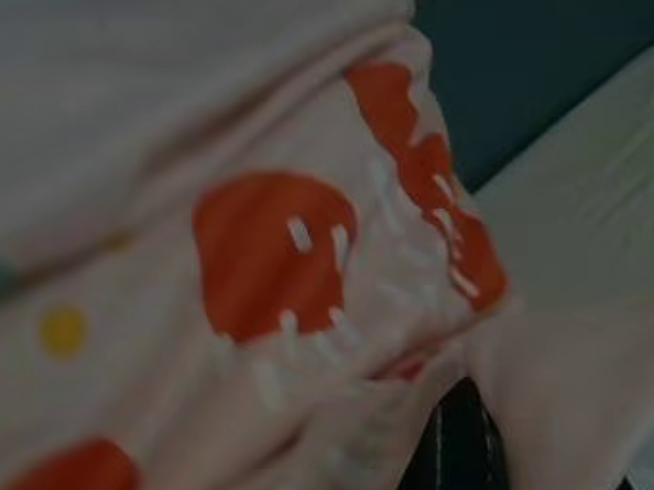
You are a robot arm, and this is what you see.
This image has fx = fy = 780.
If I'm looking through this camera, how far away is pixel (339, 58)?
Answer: Approximately 32.8 centimetres
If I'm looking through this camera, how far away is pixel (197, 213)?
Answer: Approximately 27.3 centimetres
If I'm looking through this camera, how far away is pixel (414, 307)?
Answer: Approximately 31.4 centimetres
